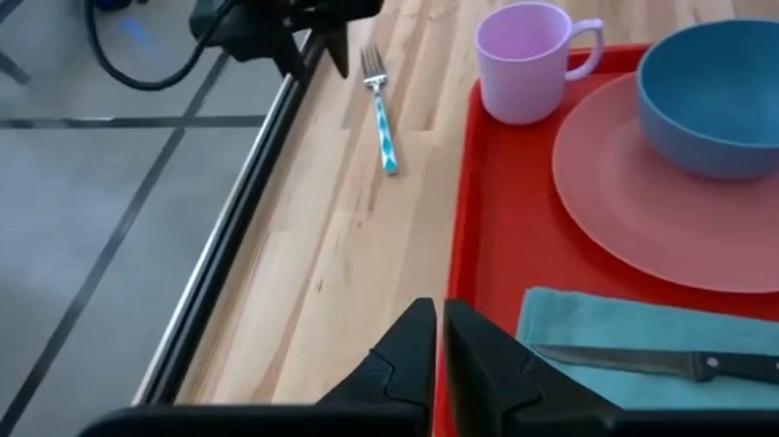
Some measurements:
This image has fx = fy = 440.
Operator: Which would a lidar pulse from the camera bounce back from sooner: the black-handled knife located at [694, 365] or the teal spiral handle located at [388, 148]?
Robot: the black-handled knife
Operator: If the arm picks up objects in order from the right of the image to the left, which does it grab first, the black-handled knife located at [694, 365] or the teal spiral handle located at [388, 148]?
Robot: the black-handled knife
Operator: From which side of the photo should a sideways-moving cover start so that the teal spiral handle located at [388, 148] stays visible longer than the black-handled knife located at [694, 365], left or right?
Robot: right
Operator: To slide the pink plate located at [721, 235] to the horizontal centre of the photo, which way should it move, right or left?
Robot: left
Operator: For the pink plate located at [721, 235] to come early in a sideways sweep across the picture, which side should the sweep start on, left or right?
Robot: right
